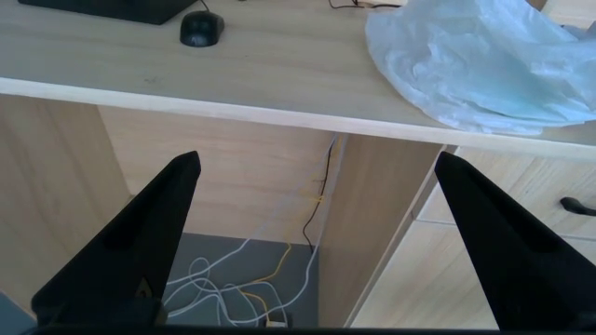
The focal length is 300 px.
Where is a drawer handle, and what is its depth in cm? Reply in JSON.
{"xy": [572, 205], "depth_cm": 43.1}
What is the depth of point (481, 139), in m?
0.370
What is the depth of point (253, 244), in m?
1.355
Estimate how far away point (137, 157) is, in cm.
105.1
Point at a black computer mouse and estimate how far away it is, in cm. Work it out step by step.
Position in the image: (201, 28)
Edge pixels: (181, 29), (223, 29)
Size in pixels = 223 − 181 = 42 px
True size ≈ 6.6 cm
Distance from the camera = focal length × true size / size in pixels = 300 × 6.6 / 42 = 47.1 cm
